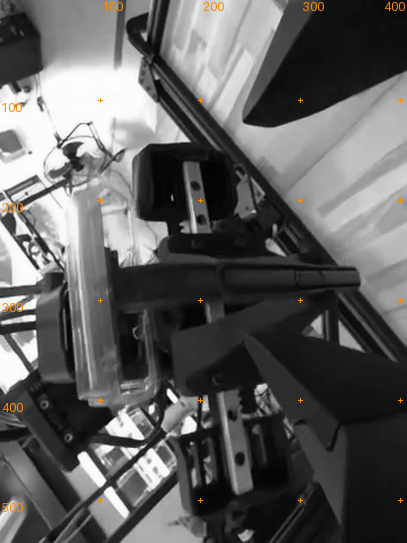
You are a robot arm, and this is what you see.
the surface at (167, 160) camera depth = 203 mm
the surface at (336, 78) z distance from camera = 83 mm
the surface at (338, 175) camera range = 522 mm
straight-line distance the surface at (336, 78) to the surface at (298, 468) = 170 mm
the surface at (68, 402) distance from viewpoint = 225 mm
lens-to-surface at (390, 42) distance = 72 mm
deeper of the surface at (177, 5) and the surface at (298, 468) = The surface at (177, 5)
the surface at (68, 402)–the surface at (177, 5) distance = 603 mm
